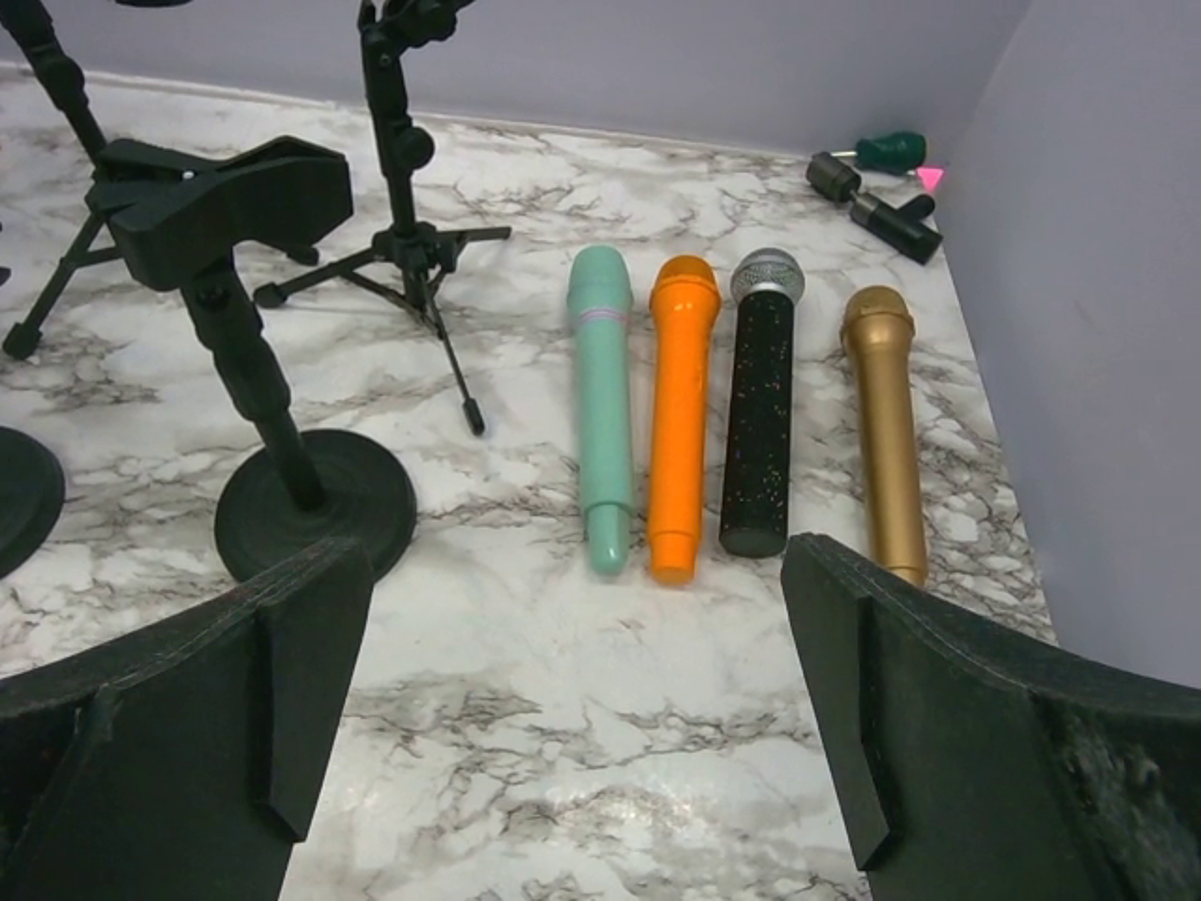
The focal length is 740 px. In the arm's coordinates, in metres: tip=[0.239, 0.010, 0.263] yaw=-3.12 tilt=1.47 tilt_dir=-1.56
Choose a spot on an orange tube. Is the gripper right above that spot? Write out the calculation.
Orange tube: pixel (685, 301)
Going straight down, the gripper lands at: (550, 790)
Gap right in the image ≈ 0.079 m
Gap up in the image ≈ 0.295 m
Image right, in the arm's axes = (cos(yaw), sin(yaw)) = (cos(-3.12), sin(-3.12)) = (-1.000, -0.022)
Image up, in the arm's axes = (-sin(yaw), cos(yaw)) = (0.022, -1.000)
Move = gap right × image right + gap up × image up = 0.079 × (-1.000, -0.022) + 0.295 × (0.022, -1.000) = (-0.073, -0.297) m
Goal = tip + move = (0.239, 0.010) + (-0.073, -0.297) = (0.166, -0.287) m
Distance to move = √((-0.073)² + (-0.297)²) = 0.306 m
Lined up (within 0.02 m)? 0.306 ≥ 0.02, so no
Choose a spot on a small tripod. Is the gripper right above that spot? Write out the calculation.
Small tripod: pixel (410, 244)
Going straight down, the gripper lands at: (550, 790)
Gap right in the image ≈ -0.099 m
Gap up in the image ≈ 0.295 m
Image right, in the arm's axes = (cos(yaw), sin(yaw)) = (cos(-3.12), sin(-3.12)) = (-1.000, -0.022)
Image up, in the arm's axes = (-sin(yaw), cos(yaw)) = (0.022, -1.000)
Move = gap right × image right + gap up × image up = -0.099 × (-1.000, -0.022) + 0.295 × (0.022, -1.000) = (0.105, -0.293) m
Goal = tip + move = (0.239, 0.010) + (0.105, -0.293) = (0.344, -0.283) m
Distance to move = √(0.105² + (-0.293)²) = 0.311 m
Lined up (within 0.02 m)? 0.311 ≥ 0.02, so no
